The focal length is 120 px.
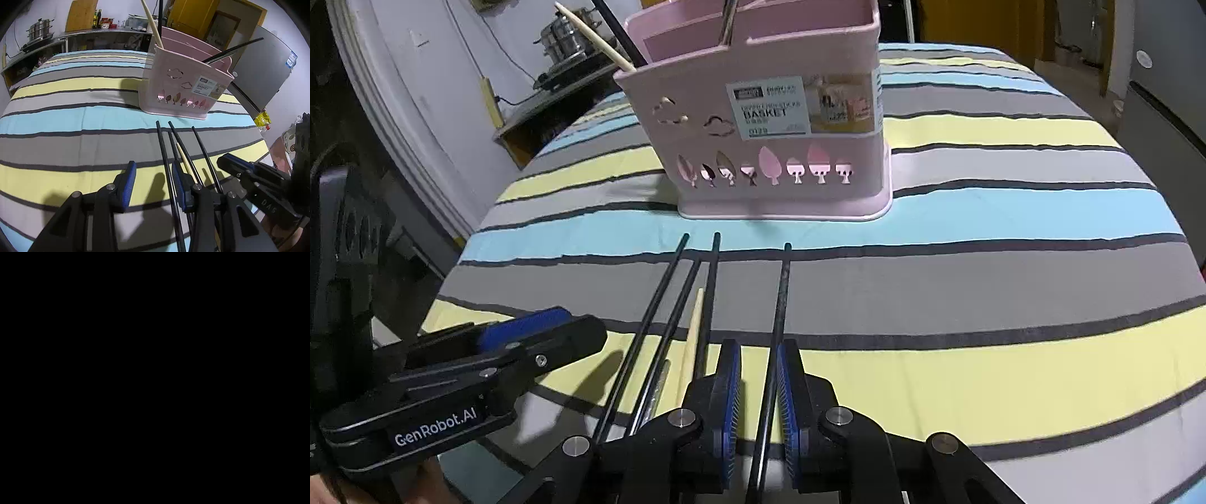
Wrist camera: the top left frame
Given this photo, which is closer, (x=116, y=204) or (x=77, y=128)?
(x=116, y=204)

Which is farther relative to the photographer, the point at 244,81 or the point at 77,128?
the point at 244,81

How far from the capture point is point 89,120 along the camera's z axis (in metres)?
0.158

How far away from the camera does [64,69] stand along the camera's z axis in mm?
218

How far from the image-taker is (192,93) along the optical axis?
0.180 meters

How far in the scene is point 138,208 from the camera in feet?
0.367

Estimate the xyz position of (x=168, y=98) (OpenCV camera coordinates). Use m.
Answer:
(0.024, -0.056, 0.186)

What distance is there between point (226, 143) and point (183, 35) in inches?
9.12

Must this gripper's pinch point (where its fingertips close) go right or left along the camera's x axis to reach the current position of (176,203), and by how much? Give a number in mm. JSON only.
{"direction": "right", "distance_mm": 28}

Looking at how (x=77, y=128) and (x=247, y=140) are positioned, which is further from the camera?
(x=247, y=140)

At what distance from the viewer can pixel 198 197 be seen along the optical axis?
2.59 inches

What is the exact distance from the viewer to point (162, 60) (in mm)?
131

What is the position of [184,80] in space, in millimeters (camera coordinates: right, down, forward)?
(45, -77, 158)

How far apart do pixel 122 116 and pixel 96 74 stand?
145mm

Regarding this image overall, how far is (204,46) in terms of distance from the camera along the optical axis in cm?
18.5

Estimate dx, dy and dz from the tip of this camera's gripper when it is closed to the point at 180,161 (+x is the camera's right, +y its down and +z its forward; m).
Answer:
(0.039, 0.005, 0.030)

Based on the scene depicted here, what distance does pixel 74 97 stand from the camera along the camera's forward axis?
0.573ft

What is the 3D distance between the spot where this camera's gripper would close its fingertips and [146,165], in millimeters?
18

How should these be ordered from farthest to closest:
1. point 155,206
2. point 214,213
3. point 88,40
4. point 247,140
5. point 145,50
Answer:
point 145,50 → point 88,40 → point 247,140 → point 155,206 → point 214,213

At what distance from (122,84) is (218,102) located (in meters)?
0.265

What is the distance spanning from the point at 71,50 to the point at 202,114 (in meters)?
1.444

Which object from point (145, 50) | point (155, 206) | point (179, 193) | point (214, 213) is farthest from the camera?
point (145, 50)

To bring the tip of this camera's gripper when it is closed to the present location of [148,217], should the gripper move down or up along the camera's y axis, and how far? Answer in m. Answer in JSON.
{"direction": "down", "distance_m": 0.059}

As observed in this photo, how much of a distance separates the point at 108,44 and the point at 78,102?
4.738 feet

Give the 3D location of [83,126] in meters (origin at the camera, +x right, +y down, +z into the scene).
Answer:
(-0.100, -0.010, 0.150)

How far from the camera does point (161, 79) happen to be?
0.157 meters

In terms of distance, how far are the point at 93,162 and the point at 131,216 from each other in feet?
0.249
